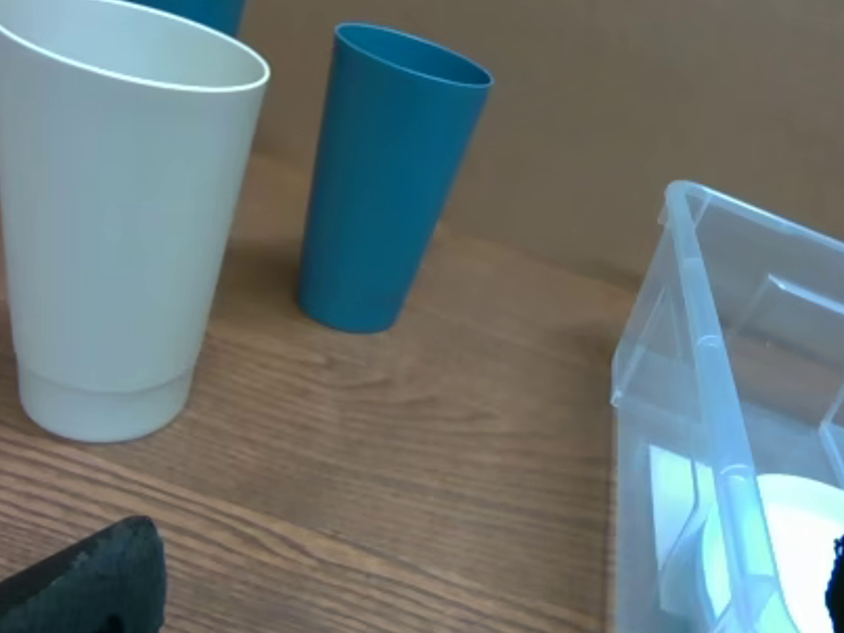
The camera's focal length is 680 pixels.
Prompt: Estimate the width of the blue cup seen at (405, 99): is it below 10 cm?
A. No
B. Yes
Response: B.

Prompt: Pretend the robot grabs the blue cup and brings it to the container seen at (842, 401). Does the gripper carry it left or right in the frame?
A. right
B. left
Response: A.

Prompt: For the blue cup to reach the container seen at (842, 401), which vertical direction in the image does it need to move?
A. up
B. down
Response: B.

